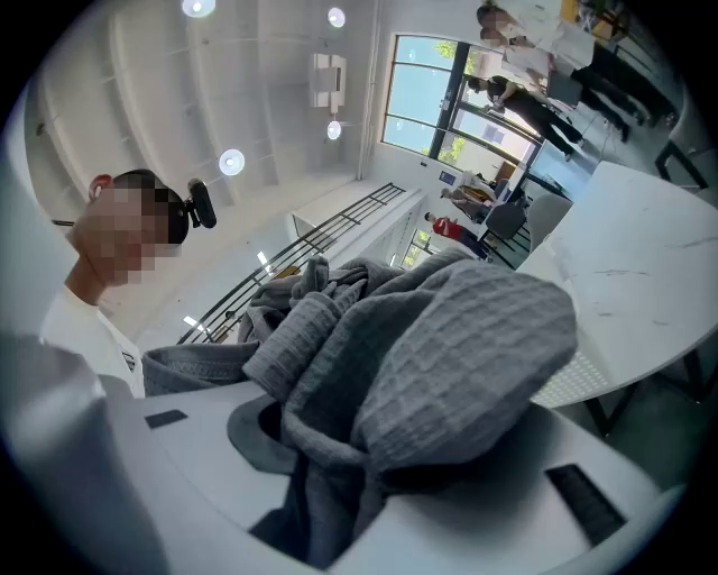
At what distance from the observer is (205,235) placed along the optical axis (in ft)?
10.167

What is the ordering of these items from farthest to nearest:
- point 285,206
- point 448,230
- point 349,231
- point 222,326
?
point 285,206 > point 349,231 > point 448,230 > point 222,326

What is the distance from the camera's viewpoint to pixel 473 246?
10.322ft

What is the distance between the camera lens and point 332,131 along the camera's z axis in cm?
363.5

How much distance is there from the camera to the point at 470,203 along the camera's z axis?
2912 millimetres

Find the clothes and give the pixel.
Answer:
(438, 361)

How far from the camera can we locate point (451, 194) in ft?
10.318

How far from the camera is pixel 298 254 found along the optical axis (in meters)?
3.786

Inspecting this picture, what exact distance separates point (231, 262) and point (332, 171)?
4124mm

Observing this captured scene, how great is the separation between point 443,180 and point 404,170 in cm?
124.1

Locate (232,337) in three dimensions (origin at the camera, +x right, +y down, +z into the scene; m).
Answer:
(-1.956, 0.837, 2.235)

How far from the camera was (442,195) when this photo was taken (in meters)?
3.319

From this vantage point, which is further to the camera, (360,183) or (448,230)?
(360,183)

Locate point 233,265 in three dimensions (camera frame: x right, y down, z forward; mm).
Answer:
(-3301, -490, 3915)

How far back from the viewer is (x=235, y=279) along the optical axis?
4.041m

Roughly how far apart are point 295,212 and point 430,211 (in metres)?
4.095

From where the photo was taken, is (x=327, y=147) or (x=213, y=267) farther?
(x=327, y=147)

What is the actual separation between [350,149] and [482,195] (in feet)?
13.689
